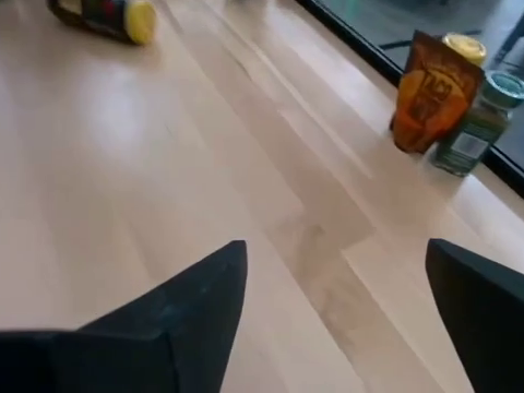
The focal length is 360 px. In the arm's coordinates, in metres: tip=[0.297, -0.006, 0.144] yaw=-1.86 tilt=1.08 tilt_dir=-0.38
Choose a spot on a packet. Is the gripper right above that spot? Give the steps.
Packet: at (441, 78)
Where the gripper would land: (279, 382)
Error right in the image ~ 0.139 m
Error up in the image ~ 0.258 m
Image right, in the arm's axes = (cos(yaw), sin(yaw)) = (cos(-1.86), sin(-1.86)) = (-0.285, -0.958)
Image up, in the arm's axes = (-sin(yaw), cos(yaw)) = (0.958, -0.285)
Move = error right * image right + error up * image up = 0.139 * (-0.285, -0.958) + 0.258 * (0.958, -0.285) = (0.208, -0.207) m
Target = tip + move = (0.297, -0.006) + (0.208, -0.207) = (0.505, -0.213) m
Length of the move = sqrt(0.208**2 + (-0.207)**2) = 0.293 m
Lined up (within 0.02 m)? 0.293 >= 0.02, so no
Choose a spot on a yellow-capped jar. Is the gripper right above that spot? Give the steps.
Yellow-capped jar: at (118, 18)
Where the gripper would land: (279, 382)
Error right in the image ~ -0.206 m
Error up in the image ~ 0.355 m
Image right, in the arm's axes = (cos(yaw), sin(yaw)) = (cos(-1.86), sin(-1.86)) = (-0.285, -0.958)
Image up, in the arm's axes = (-sin(yaw), cos(yaw)) = (0.958, -0.285)
Move = error right * image right + error up * image up = -0.206 * (-0.285, -0.958) + 0.355 * (0.958, -0.285) = (0.399, 0.096) m
Target = tip + move = (0.297, -0.006) + (0.399, 0.096) = (0.696, 0.090) m
Length of the move = sqrt(0.399**2 + 0.096**2) = 0.410 m
Lined up (within 0.02 m)? 0.410 >= 0.02, so no
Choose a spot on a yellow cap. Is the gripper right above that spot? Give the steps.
Yellow cap: at (140, 22)
Where the gripper would land: (279, 382)
Error right in the image ~ -0.184 m
Error up in the image ~ 0.362 m
Image right, in the arm's axes = (cos(yaw), sin(yaw)) = (cos(-1.86), sin(-1.86)) = (-0.285, -0.958)
Image up, in the arm's axes = (-sin(yaw), cos(yaw)) = (0.958, -0.285)
Move = error right * image right + error up * image up = -0.184 * (-0.285, -0.958) + 0.362 * (0.958, -0.285) = (0.399, 0.073) m
Target = tip + move = (0.297, -0.006) + (0.399, 0.073) = (0.696, 0.067) m
Length of the move = sqrt(0.399**2 + 0.073**2) = 0.406 m
Lined up (within 0.02 m)? 0.406 >= 0.02, so no
